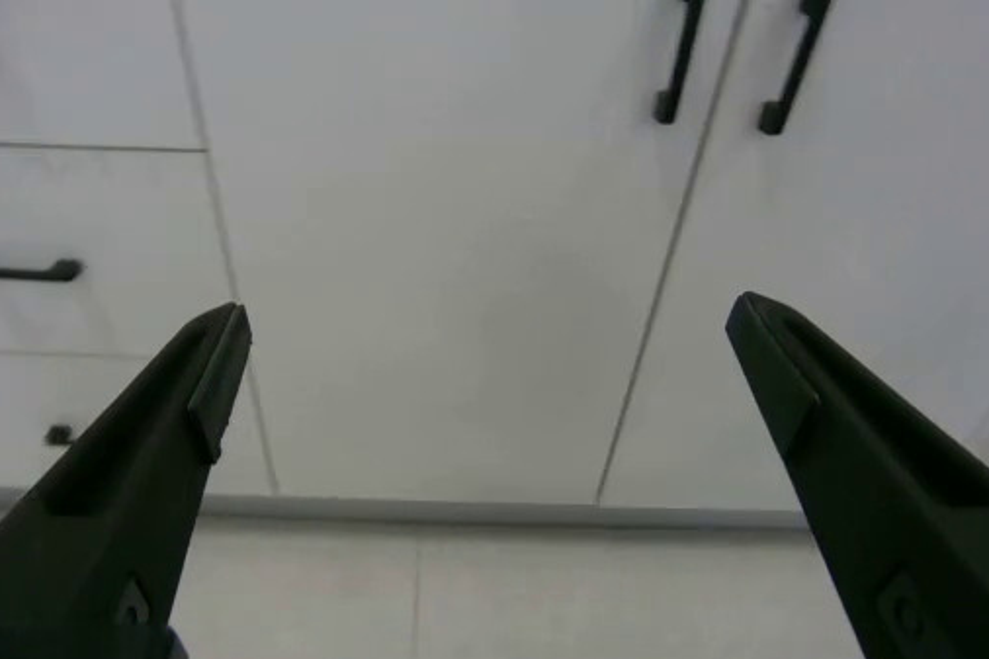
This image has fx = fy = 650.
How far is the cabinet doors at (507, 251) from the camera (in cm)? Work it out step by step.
Actual size ≈ 38.3 cm
Endpoints: (233, 251), (663, 251)
Size in pixels = 663 - 233 = 430 px
Distance from the camera = focal length * actual size / size in pixels = 650 * 38.3 / 430 = 57.9 cm
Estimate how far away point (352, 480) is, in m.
0.77
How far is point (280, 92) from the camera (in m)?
0.49
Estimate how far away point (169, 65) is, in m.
0.48
